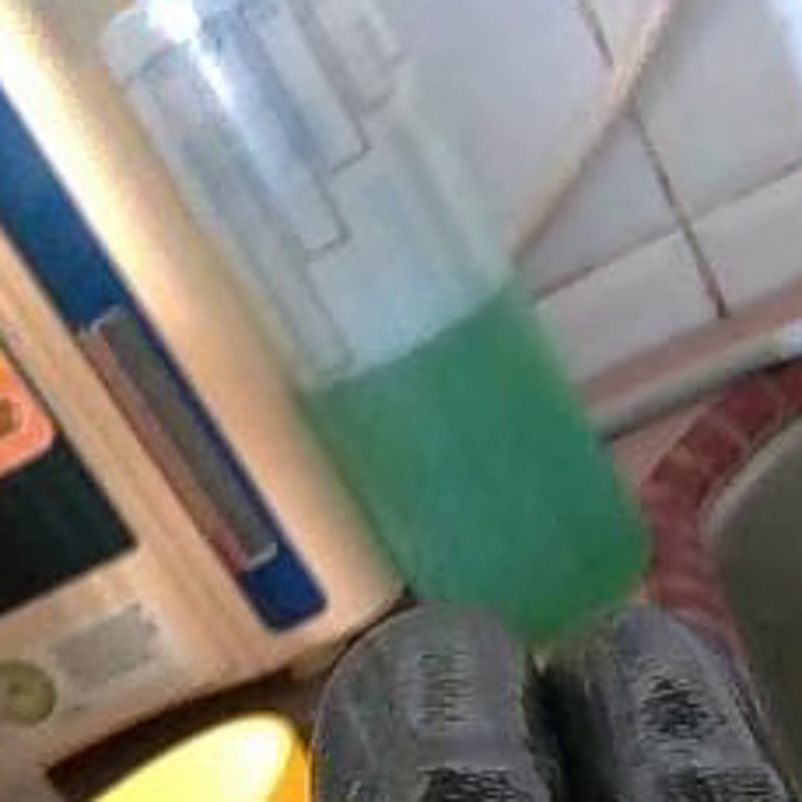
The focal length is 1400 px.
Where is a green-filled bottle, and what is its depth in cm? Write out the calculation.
Position in the image: (260, 71)
Endpoints: (238, 263), (451, 156)
Apparent size = √((451 - 238)² + (263 - 156)²) = 238 px
Actual size ≈ 5.2 cm
Distance from the camera = focal length × actual size / apparent size = 1400 × 5.2 / 238 = 30.6 cm
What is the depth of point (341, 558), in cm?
33.9
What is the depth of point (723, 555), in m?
0.36
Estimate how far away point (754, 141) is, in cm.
46.2
